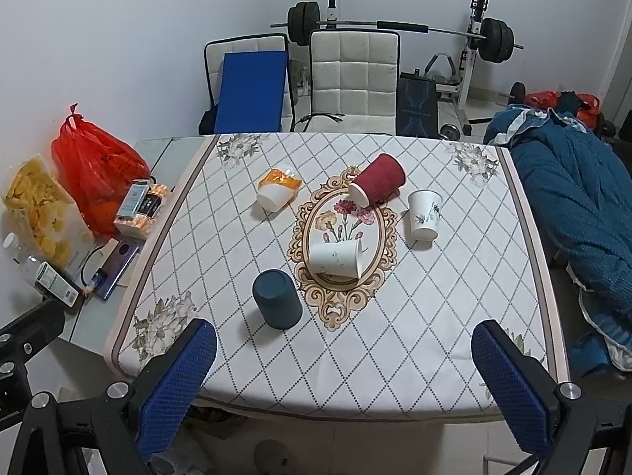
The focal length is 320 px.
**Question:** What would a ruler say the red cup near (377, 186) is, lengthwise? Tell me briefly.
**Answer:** Approximately 5.1 in.

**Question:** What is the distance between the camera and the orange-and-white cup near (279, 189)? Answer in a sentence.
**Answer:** It's 25.5 in away.

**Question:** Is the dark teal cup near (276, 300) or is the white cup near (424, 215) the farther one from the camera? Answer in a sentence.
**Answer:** The white cup is more distant.

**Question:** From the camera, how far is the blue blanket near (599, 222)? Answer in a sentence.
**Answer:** It's about 41.5 in away.

